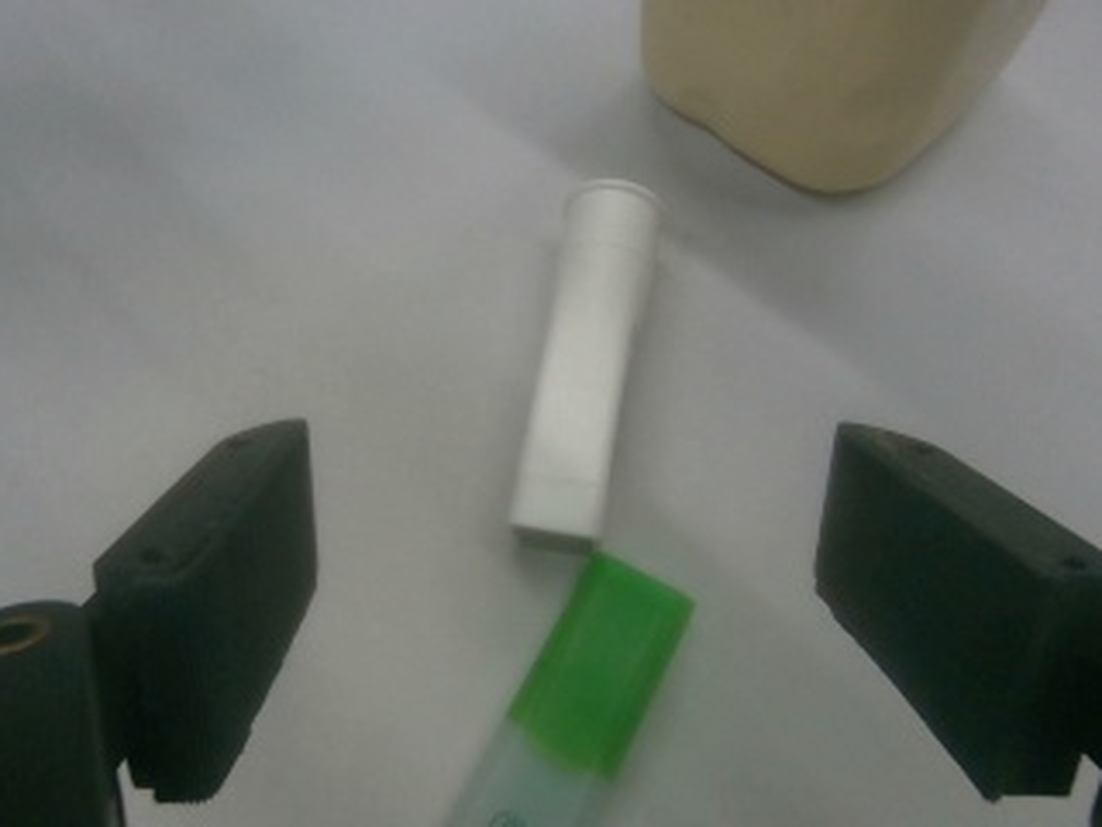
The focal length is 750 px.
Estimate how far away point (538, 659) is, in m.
0.15
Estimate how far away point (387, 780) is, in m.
0.16
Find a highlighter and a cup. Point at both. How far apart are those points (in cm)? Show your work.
Highlighter: pixel (580, 518), depth ≈ 15.6 cm
Cup: pixel (835, 80), depth ≈ 17.0 cm
Difference across the image ≈ 11.5 cm
Depth difference = 17.0 - 15.6 = 1.4 cm
Straight-line distance = sqrt(difference across the image^2 + depth difference^2) = sqrt(11.5^2 + 1.4^2) = 11.6 cm
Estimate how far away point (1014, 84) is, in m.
0.22
